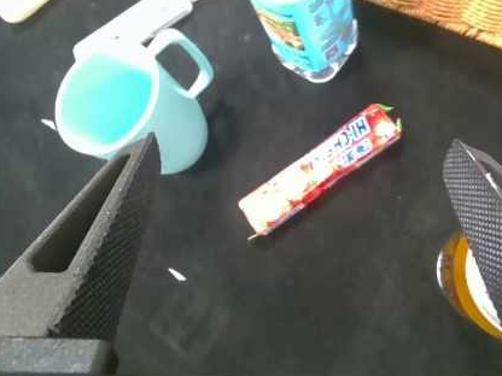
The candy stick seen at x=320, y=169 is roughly 30 millimeters across.
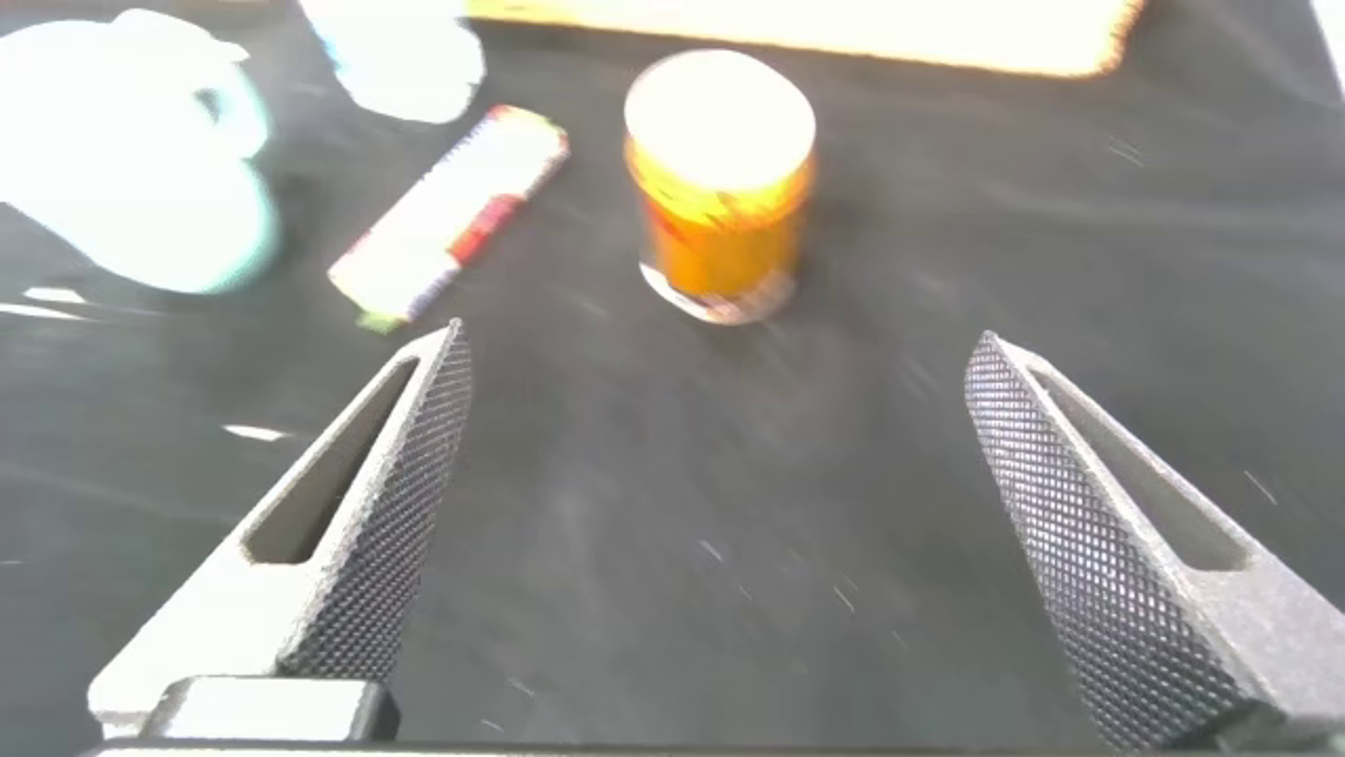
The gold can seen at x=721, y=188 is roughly 65 millimeters across.
